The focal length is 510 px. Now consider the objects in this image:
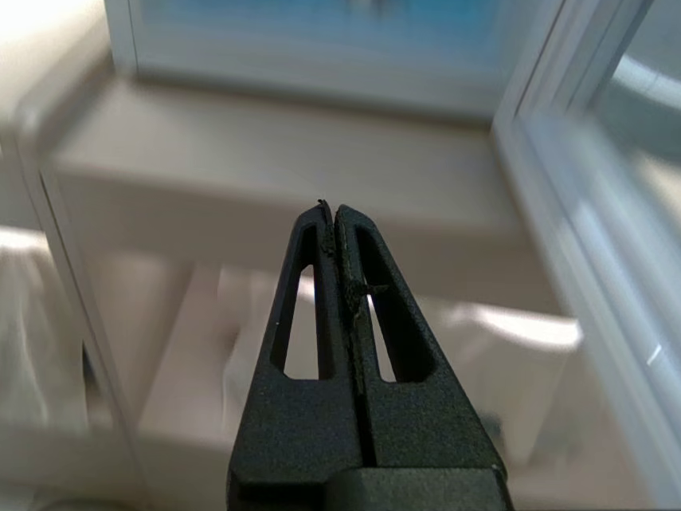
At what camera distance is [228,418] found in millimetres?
772

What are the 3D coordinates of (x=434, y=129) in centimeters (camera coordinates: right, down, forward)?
(8.4, -11.5, 47.9)

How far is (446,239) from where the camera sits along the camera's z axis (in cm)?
40.5

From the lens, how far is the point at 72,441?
786 millimetres

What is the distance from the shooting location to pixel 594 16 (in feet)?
1.11

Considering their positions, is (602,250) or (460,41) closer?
(602,250)

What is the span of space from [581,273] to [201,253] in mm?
289

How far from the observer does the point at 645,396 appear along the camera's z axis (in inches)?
9.86

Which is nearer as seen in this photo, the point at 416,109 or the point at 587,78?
the point at 587,78

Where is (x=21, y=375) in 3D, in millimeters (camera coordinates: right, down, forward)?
(-461, 174, 703)

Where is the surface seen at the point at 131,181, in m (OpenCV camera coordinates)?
(-0.161, -0.057, 0.383)

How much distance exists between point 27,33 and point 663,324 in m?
0.60

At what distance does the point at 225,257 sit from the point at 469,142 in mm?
240

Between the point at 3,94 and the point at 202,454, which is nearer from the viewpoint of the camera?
the point at 3,94

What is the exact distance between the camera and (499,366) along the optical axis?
2.264 feet

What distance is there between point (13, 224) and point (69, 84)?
13.8 centimetres

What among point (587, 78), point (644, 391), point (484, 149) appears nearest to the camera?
point (644, 391)

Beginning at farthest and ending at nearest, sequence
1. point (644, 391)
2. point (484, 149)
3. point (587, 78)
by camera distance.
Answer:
point (484, 149) → point (587, 78) → point (644, 391)

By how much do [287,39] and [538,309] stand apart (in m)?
0.32

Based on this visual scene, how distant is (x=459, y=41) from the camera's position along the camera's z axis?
49.0cm

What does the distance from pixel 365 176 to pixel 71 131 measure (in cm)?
24.3

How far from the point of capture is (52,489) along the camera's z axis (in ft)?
3.19

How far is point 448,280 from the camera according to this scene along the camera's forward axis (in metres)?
0.44
